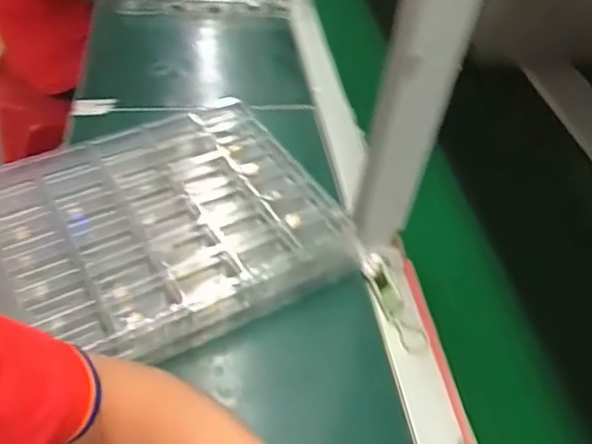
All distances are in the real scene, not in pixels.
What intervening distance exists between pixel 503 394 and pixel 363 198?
54.2 centimetres

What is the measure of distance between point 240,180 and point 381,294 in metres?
0.18

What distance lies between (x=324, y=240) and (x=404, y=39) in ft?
0.62

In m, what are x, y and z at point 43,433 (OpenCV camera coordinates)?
(-0.136, 0.114, 0.317)

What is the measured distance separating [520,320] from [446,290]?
12.1 cm

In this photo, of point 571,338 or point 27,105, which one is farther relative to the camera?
point 27,105

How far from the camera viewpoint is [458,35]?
43.5 cm

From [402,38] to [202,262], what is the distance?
24.8 centimetres

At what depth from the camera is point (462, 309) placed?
939mm

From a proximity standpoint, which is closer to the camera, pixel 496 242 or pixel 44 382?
pixel 44 382

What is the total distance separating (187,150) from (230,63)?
0.863 ft

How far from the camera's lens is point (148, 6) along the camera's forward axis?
2.976 feet

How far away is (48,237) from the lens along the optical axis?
52.5 centimetres

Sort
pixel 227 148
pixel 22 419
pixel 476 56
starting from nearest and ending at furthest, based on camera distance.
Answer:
1. pixel 22 419
2. pixel 227 148
3. pixel 476 56

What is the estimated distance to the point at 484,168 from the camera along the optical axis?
33.29 inches

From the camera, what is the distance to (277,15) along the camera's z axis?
3.067 ft

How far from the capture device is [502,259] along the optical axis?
35.63 inches

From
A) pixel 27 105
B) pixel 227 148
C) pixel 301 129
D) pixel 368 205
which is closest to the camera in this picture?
pixel 368 205

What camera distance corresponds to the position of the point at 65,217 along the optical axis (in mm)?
541

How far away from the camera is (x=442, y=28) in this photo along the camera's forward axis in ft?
1.40

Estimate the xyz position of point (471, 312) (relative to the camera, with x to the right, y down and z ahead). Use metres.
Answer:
(0.278, 0.144, 0.938)

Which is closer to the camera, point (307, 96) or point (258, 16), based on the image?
point (307, 96)

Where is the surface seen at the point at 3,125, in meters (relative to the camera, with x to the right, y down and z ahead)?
(-0.630, -0.208, 1.263)
